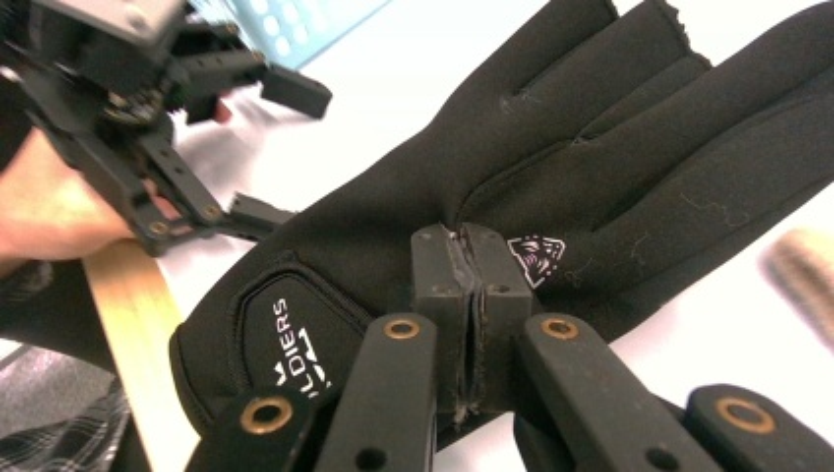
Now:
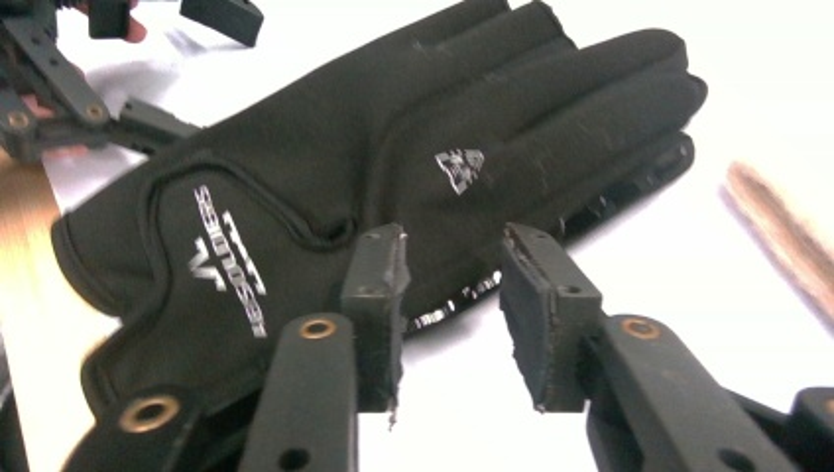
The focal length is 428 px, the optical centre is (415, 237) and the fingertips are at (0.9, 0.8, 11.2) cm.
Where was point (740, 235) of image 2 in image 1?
[787, 311]
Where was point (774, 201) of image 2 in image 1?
[819, 284]
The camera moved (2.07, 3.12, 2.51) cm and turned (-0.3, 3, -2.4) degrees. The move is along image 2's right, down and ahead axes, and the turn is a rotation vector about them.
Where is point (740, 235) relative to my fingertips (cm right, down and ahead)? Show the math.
Match in image 1: (787, 311)
Lens distortion: small
Corrected for the turn = (787, 311) rotated by (0.3, -3, 2.4) degrees = (746, 320)
Parallax in y = 320 − 235 = 85 px
Pixels from centre = 320 − 237 = 83 px
Depth = (focal length × move down − pixels from centre × move ahead) ÷ parallax = (428 × 3.12 − 83 × 2.51) ÷ 85 = (1335.36 − 208.33) ÷ 85 = 1127.03 ÷ 85 = 13.3 cm
Right of the camera = (x − centre x) × depth ÷ focal length = (740 − 415) × 13.3 ÷ 428 = 10.1 cm
Down from the camera = (y − centre y) × depth ÷ focal length = (235 − 237) × 13.3 ÷ 428 = -0.1 cm
From the fingertips = (right, down, depth) − fingertips = (10.1, -0.1, 13.3) − (0.9, 0.8, 11.2) = (9.2, -0.9, 2.1) cm
Would closing now pinch that exact spot? no
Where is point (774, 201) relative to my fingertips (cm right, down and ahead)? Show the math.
Match in image 1: (819, 284)
Lens distortion: small
Corrected for the turn = (819, 284) rotated by (0.3, -3, 2.4) degrees = (776, 295)
Parallax in y = 295 − 201 = 94 px
Pixels from centre = 295 − 237 = 58 px
Depth = (focal length × move down − pixels from centre × move ahead) ÷ parallax = (428 × 3.12 − 58 × 2.51) ÷ 94 = (1335.36 − 145.58) ÷ 94 = 1189.78 ÷ 94 = 12.7 cm
Right of the camera ≈ 10.8 cm
Down from the camera ≈ -1.1 cm
From the fingertips = (right, down, depth) − fingertips = (10.8, -1.1, 12.7) − (0.9, 0.8, 11.2) = (9.9, -1.9, 1.5) cm
Would closing now pinch that exact spot? no
